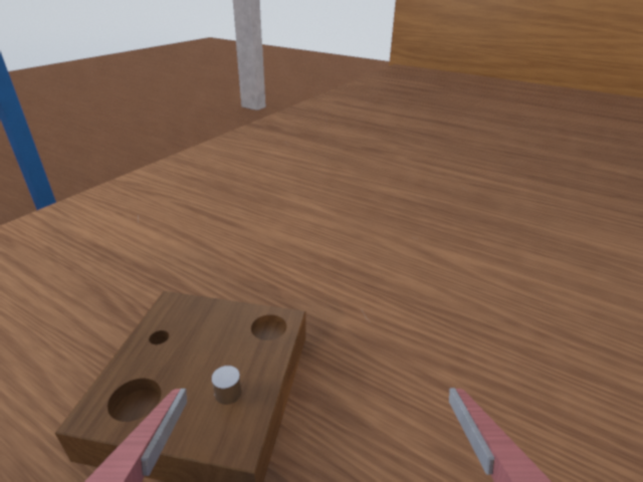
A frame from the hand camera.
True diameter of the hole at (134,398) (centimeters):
2.2 cm
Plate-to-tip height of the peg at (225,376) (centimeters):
1.1 cm
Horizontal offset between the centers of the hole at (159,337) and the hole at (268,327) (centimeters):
5.4 cm
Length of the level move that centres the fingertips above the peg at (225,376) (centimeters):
4.2 cm
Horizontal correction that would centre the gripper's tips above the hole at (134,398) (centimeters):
7.9 cm
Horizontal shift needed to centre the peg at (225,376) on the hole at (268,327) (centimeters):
4.2 cm
